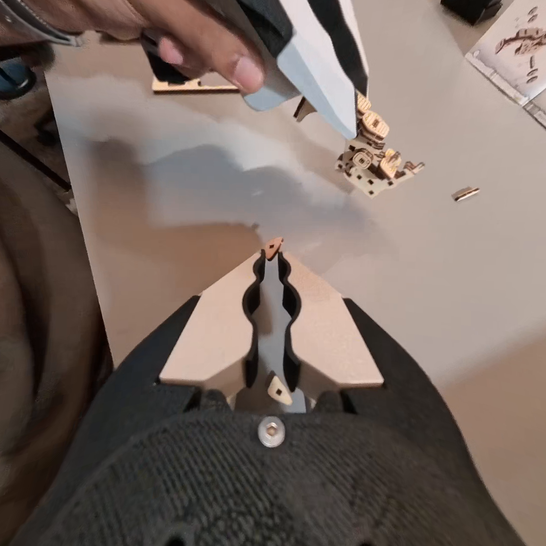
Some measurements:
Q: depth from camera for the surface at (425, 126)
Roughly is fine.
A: 22 cm
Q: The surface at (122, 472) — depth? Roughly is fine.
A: 4 cm
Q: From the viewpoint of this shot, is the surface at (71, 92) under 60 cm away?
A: yes
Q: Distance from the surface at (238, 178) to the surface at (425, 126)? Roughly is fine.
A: 19 cm
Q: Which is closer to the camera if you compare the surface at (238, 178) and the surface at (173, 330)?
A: the surface at (173, 330)
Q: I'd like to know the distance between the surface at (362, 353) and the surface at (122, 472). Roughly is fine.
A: 6 cm
